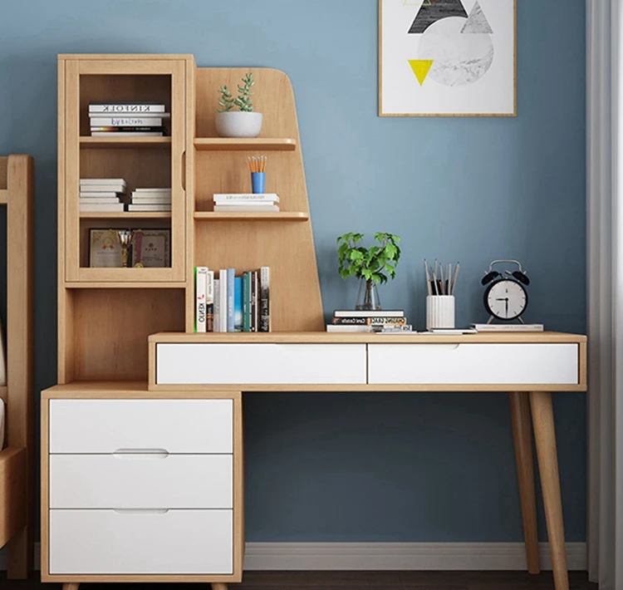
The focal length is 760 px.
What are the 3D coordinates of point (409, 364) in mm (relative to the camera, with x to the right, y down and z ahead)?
(313, 222, 2451)

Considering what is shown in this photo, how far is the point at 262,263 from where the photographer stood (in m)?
2.88

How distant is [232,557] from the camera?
2436 millimetres

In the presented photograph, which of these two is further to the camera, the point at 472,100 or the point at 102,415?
the point at 472,100

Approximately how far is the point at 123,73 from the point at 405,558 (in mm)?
2045

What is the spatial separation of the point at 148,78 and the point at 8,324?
3.35 feet

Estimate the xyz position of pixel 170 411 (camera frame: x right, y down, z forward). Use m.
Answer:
(-0.45, 0.37, 2.44)

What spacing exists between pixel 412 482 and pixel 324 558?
1.44ft

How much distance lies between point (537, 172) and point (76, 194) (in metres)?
1.70

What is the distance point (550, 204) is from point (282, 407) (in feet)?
4.22

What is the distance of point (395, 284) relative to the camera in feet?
9.57

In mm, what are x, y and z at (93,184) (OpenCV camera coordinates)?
(-755, -381, 2646)

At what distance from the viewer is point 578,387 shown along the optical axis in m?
2.44

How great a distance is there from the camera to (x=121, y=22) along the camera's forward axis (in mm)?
2910

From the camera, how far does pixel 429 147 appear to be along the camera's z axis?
2.92 m

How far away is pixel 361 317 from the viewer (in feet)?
8.76

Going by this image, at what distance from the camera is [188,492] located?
2436mm

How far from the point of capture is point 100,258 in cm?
265

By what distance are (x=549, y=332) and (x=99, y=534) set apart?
1638 mm

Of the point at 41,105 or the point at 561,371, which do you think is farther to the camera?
the point at 41,105

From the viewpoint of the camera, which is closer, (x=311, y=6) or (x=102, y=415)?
(x=102, y=415)
